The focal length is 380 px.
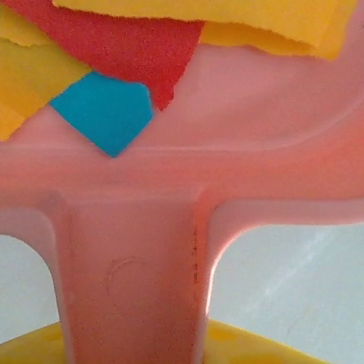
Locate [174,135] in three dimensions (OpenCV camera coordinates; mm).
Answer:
(-2, -11, 88)

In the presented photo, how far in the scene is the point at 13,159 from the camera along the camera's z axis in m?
0.080

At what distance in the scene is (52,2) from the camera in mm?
73

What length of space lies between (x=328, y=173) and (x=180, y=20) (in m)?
0.042

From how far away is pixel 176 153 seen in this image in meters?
0.087

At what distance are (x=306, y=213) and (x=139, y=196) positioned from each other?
1.06 inches

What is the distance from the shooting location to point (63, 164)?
80 millimetres

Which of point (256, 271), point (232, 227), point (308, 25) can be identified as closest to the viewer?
point (232, 227)

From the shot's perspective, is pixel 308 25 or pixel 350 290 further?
pixel 350 290

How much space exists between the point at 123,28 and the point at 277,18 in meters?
0.031

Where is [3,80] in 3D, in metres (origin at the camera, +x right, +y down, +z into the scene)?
(-0.038, -0.022, 0.078)

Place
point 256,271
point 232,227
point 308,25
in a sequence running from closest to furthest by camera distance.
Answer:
1. point 232,227
2. point 308,25
3. point 256,271

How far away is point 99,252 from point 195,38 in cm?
4.9

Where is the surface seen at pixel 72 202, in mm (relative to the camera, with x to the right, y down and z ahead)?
(-18, 3, 62)

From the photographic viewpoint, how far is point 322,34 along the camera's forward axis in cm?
8.5

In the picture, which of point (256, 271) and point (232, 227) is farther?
point (256, 271)

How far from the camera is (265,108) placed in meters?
0.091

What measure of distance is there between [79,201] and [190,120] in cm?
3.7

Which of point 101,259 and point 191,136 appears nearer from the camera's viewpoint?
point 101,259

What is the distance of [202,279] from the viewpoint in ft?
0.212

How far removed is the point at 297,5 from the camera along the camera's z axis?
80mm

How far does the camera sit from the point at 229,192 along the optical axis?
67mm
